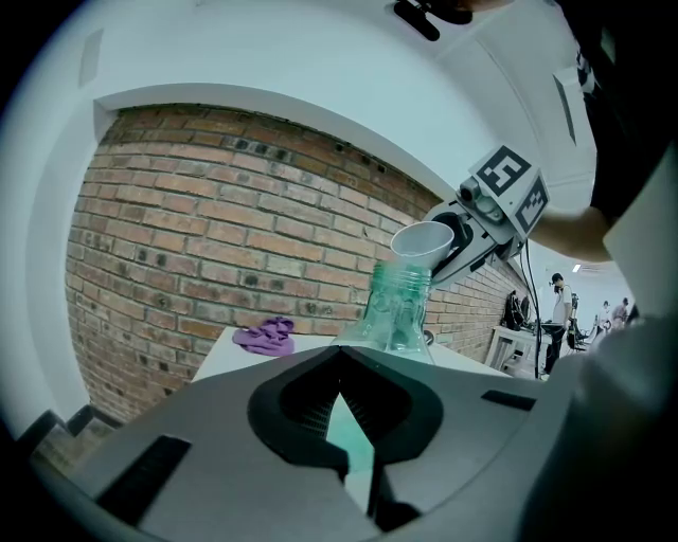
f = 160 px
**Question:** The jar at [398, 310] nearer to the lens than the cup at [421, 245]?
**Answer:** yep

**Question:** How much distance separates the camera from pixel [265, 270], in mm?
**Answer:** 439 millimetres

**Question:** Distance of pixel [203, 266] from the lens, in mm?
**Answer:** 374 millimetres

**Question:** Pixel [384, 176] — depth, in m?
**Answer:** 0.583 metres

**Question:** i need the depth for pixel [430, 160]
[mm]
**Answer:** 505 millimetres

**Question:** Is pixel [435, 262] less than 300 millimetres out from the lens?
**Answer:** yep

